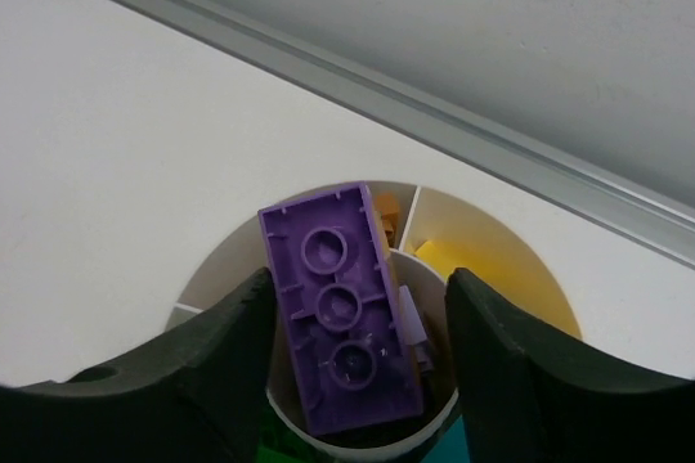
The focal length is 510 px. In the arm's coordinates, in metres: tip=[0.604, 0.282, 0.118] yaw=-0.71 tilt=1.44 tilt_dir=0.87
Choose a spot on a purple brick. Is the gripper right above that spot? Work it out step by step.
Purple brick: at (340, 309)
Spot straight below the gripper: (361, 283)
Gap right in the image ≈ -0.005 m
Gap up in the image ≈ -0.010 m
Image right, in the arm's axes = (cos(yaw), sin(yaw)) = (cos(-0.71), sin(-0.71)) = (0.758, -0.652)
Image up, in the arm's axes = (-sin(yaw), cos(yaw)) = (0.652, 0.758)
Move = gap right × image right + gap up × image up = -0.005 × (0.758, -0.652) + (-0.010) × (0.652, 0.758) = (-0.010, -0.004) m
Goal = tip + move = (0.604, 0.282) + (-0.010, -0.004) = (0.594, 0.278) m
Distance to move = √((-0.010)² + (-0.004)²) = 0.011 m
Lined up (within 0.02 m)? 0.011 < 0.02, so yes
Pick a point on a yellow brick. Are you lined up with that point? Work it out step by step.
Yellow brick: at (445, 257)
Spot straight below the gripper: (361, 283)
Gap right in the image ≈ 0.033 m
Gap up in the image ≈ 0.039 m
Image right, in the arm's axes = (cos(yaw), sin(yaw)) = (cos(-0.71), sin(-0.71)) = (0.758, -0.652)
Image up, in the arm's axes = (-sin(yaw), cos(yaw)) = (0.652, 0.758)
Move = gap right × image right + gap up × image up = 0.033 × (0.758, -0.652) + 0.039 × (0.652, 0.758) = (0.050, 0.008) m
Goal = tip + move = (0.604, 0.282) + (0.050, 0.008) = (0.654, 0.290) m
Distance to move = √(0.050² + 0.008²) = 0.051 m
Lined up (within 0.02 m)? 0.051 ≥ 0.02, so no
